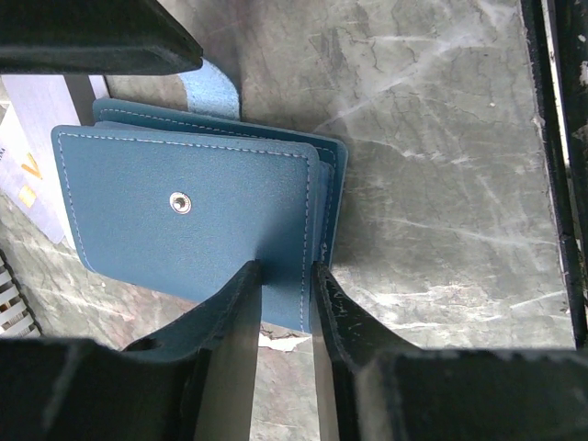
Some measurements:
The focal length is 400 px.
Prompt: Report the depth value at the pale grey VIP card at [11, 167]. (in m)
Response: 0.194 m

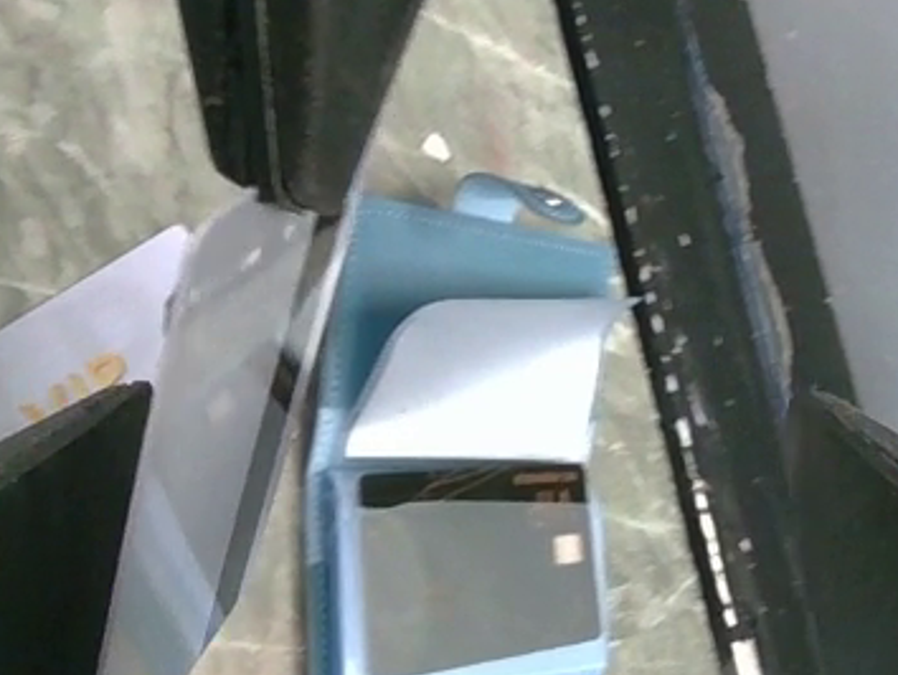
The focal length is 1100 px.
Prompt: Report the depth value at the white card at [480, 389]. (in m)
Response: 0.319 m

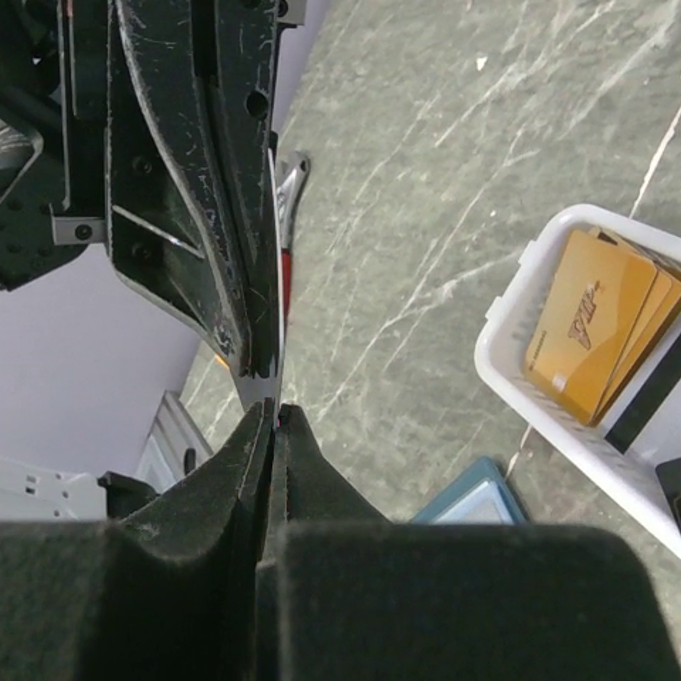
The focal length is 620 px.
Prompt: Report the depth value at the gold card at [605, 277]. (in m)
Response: 0.297 m

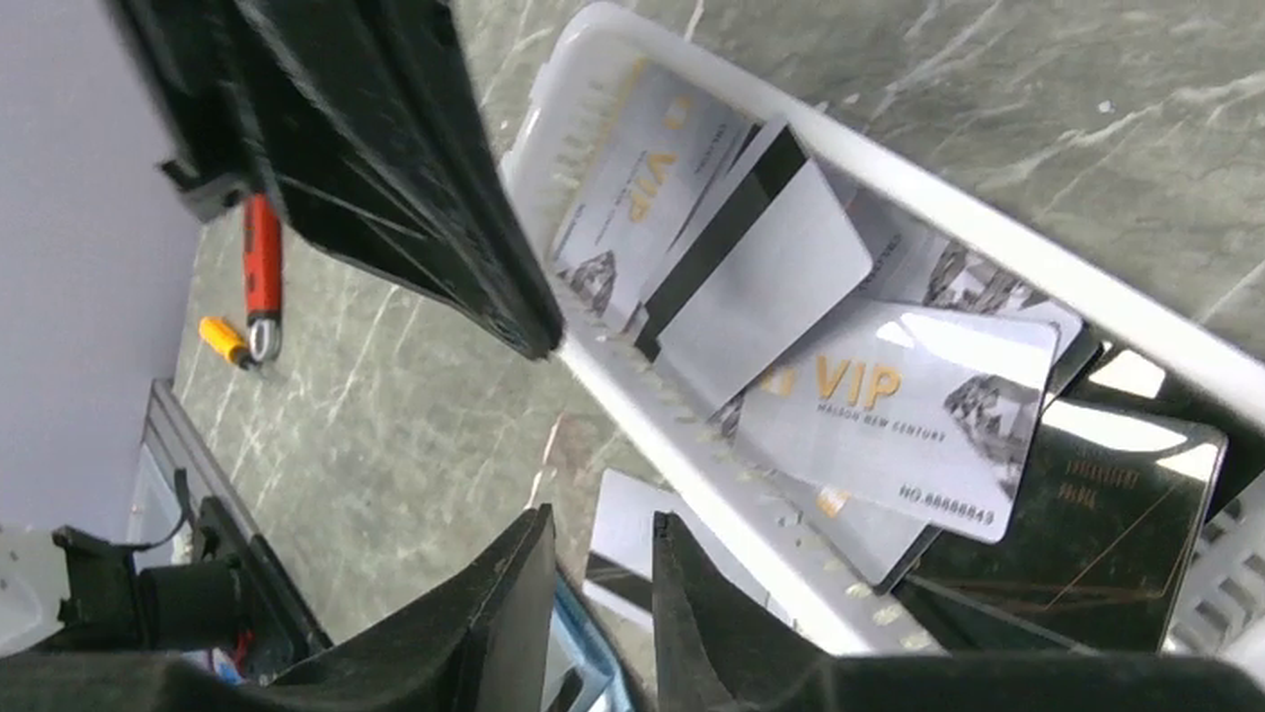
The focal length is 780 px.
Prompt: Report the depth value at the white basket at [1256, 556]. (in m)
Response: 0.172 m

